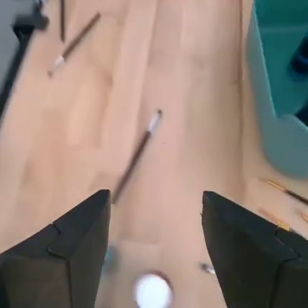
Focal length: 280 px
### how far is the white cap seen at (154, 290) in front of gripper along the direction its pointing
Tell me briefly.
2.6 inches or so.

